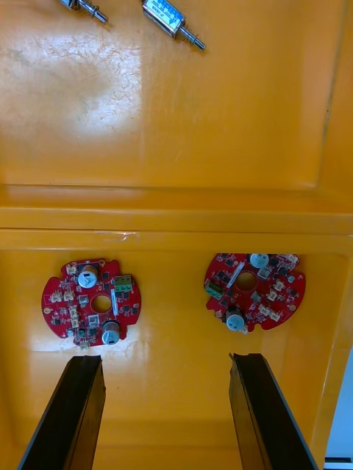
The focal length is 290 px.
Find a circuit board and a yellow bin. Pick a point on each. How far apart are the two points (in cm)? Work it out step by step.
Circuit board: pixel (268, 291), depth ~ 26.4 cm
Yellow bin: pixel (141, 147), depth ~ 24.1 cm
Gap across the image ~ 16.9 cm
Depth gap = 26.4 - 24.1 = 2.3 cm
Distance = sqrt(gap across the image**2 + depth gap**2) = sqrt(16.9**2 + 2.3**2) = 17.1 cm
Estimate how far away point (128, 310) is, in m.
0.278
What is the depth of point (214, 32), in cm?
21.8
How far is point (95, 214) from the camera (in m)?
0.191
